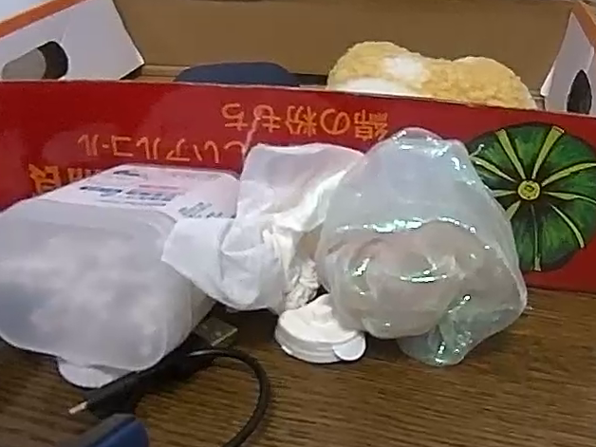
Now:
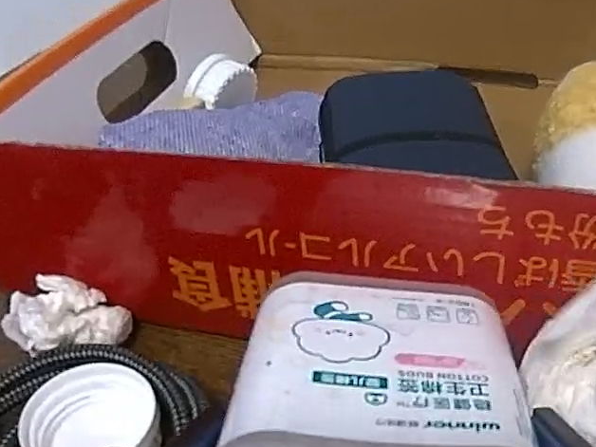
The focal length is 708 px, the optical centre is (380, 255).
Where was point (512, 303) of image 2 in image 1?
hidden
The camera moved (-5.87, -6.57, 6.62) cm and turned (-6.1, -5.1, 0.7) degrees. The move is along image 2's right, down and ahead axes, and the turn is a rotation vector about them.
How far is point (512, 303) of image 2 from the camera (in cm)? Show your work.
Same point in image 1: hidden, so can't triangulate
Depth by eye ≈ 18.7 cm
